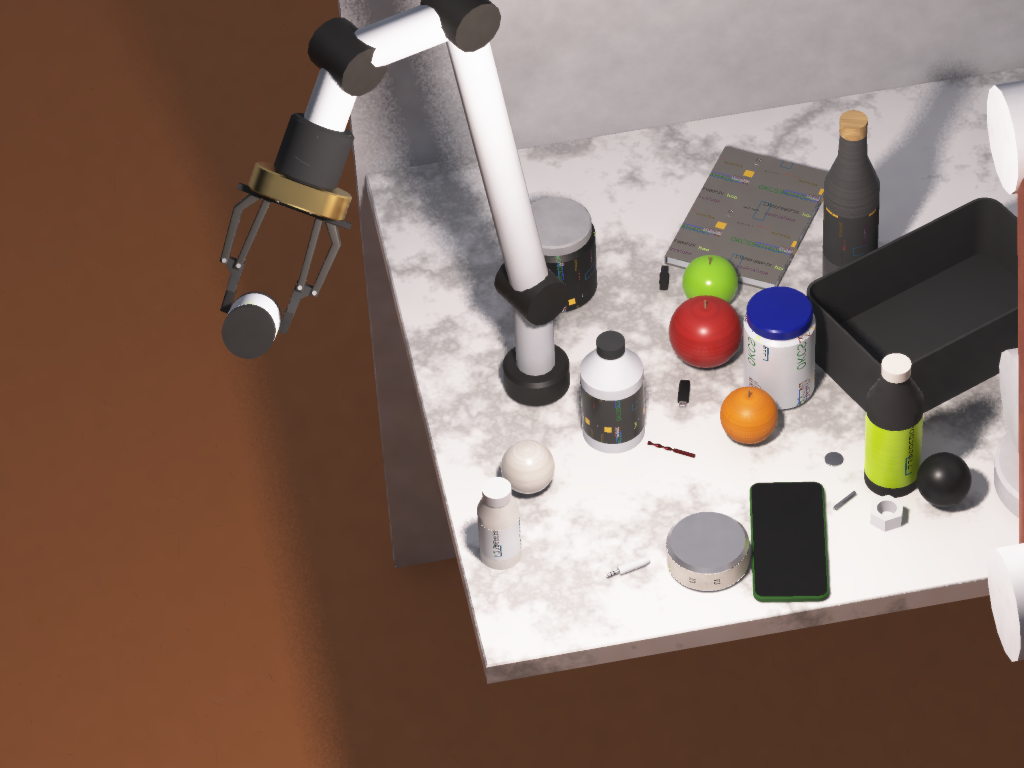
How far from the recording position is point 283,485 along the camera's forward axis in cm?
503.8

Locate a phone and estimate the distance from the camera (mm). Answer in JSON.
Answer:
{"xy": [788, 542], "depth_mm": 4017}

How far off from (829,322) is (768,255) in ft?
0.639

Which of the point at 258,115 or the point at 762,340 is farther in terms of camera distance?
the point at 258,115

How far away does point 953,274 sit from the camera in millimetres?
4284

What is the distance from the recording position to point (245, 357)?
3.793 m

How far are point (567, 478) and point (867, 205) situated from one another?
44.2cm

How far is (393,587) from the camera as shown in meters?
4.909

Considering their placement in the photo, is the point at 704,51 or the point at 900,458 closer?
the point at 900,458

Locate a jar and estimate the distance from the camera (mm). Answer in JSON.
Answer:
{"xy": [780, 345], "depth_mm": 4083}

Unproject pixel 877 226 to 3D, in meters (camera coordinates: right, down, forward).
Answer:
(0.396, -0.171, 4.227)

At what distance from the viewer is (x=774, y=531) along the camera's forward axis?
13.215 ft

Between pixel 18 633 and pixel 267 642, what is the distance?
1.033 feet

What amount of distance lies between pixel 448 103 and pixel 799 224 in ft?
1.373

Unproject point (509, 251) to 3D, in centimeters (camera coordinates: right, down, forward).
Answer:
(-0.3, -13.7, 402.0)

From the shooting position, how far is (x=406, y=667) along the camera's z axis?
481.8cm

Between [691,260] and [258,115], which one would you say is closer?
[691,260]

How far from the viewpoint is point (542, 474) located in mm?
4056

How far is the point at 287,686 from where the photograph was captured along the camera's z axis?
15.763 feet
